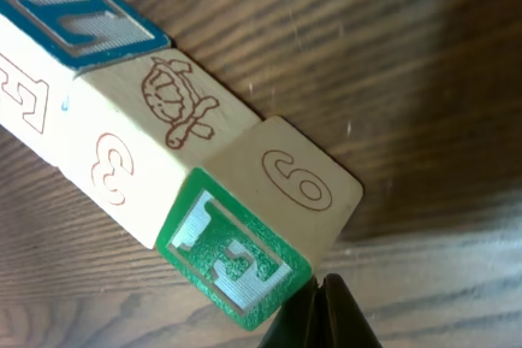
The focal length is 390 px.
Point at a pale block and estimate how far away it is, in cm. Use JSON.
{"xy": [155, 117], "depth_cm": 8.4}
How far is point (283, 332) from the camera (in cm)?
6.4
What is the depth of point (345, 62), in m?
0.09
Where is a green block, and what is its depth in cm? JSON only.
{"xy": [219, 245], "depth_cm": 8.3}
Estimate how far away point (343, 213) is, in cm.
8.8
